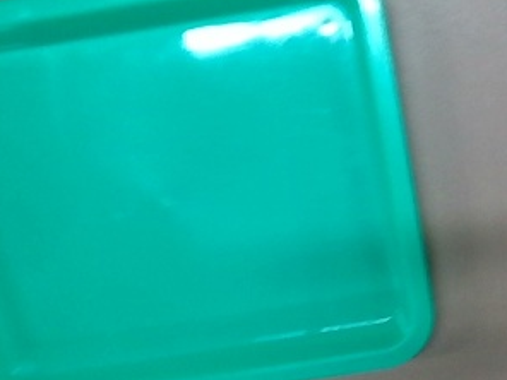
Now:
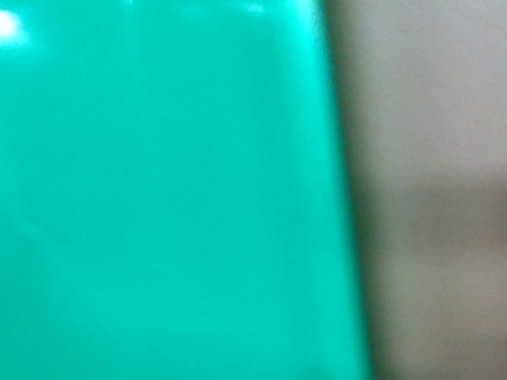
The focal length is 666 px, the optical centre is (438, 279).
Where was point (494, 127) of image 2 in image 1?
[488, 103]
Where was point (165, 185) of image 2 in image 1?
[270, 160]
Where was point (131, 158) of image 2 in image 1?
[245, 143]
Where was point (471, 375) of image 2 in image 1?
[484, 264]
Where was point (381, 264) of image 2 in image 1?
[421, 197]
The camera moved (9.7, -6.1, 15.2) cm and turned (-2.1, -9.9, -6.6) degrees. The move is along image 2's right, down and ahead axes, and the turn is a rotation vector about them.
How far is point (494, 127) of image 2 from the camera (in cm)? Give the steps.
Same point in image 1: (488, 103)
Lens distortion: small
Without the rotation = (488, 103) rotated by (2.1, 9.9, 6.6) degrees = (630, 85)
Disparity in x = 630 − 494 = 136 px
Pixels from centre = 630 − 438 = 192 px
Depth = (focal length × move right − pixels from centre × move ahead) / disparity = (666 × 9.7 − 192 × 15.2) / 136 = (6460.2 − 2918.4) / 136 = 3541.8 / 136 = 26.0 cm
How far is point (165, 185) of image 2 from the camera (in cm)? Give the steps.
Same point in image 1: (270, 160)
Lens distortion: small
Without the rotation = (270, 160) rotated by (2.1, 9.9, 6.6) degrees = (403, 126)
Disparity in x = 403 − 165 = 238 px
Pixels from centre = 403 − 438 = -35 px
Depth = (focal length × move right − pixels from centre × move ahead) / disparity = (666 × 9.7 − (-35) × 15.2) / 238 = (6460.2 − (-532)) / 238 = 6992.2 / 238 = 29.4 cm
